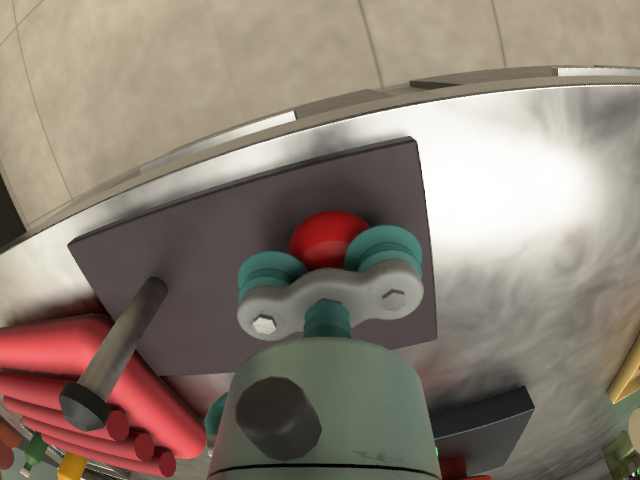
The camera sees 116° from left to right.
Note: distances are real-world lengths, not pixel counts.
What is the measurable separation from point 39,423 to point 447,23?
4.201 ft

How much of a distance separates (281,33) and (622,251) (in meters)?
0.989

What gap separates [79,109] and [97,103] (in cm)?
10.4

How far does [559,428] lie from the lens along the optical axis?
314 millimetres

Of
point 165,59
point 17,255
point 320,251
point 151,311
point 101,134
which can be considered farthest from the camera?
point 101,134

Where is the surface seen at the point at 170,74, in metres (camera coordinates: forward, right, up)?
(0.882, -0.502, 0.556)

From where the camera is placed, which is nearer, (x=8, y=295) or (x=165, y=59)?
(x=8, y=295)

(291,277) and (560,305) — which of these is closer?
(291,277)

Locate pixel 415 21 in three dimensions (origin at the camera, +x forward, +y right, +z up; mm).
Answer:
(792, 297, 680)

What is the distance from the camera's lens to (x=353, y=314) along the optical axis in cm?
11.2

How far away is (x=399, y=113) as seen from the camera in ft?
0.447

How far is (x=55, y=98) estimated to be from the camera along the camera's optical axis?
884 millimetres

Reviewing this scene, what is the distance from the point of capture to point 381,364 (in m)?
0.062

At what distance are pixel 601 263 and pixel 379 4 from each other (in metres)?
0.952

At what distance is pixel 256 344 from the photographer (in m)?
0.194

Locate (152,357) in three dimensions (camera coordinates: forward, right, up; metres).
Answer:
(0.210, -0.129, -0.091)

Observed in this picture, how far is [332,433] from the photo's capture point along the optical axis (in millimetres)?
46

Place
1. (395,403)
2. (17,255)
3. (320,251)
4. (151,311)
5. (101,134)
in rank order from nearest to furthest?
(395,403)
(320,251)
(151,311)
(17,255)
(101,134)

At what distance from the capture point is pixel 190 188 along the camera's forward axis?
0.157 m

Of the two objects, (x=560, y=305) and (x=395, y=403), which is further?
(x=560, y=305)

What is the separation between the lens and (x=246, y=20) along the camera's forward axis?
80.4 cm

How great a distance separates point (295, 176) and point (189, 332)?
5.06 inches

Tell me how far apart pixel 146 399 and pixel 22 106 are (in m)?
1.556
